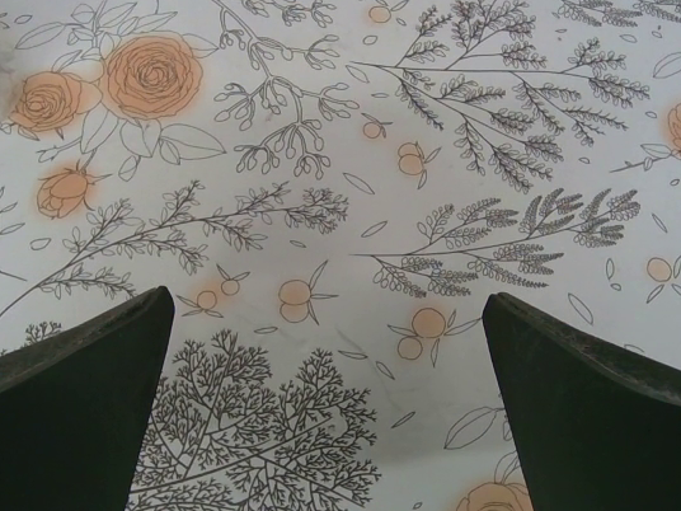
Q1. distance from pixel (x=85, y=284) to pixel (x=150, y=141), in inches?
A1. 2.3 in

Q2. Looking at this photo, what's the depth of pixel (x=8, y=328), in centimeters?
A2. 16.6 cm

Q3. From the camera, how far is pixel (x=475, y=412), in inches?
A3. 6.6 in

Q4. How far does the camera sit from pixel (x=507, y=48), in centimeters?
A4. 20.6 cm

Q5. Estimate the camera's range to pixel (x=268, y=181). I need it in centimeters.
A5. 18.5 cm

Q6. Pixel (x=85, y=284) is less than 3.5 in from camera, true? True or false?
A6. False

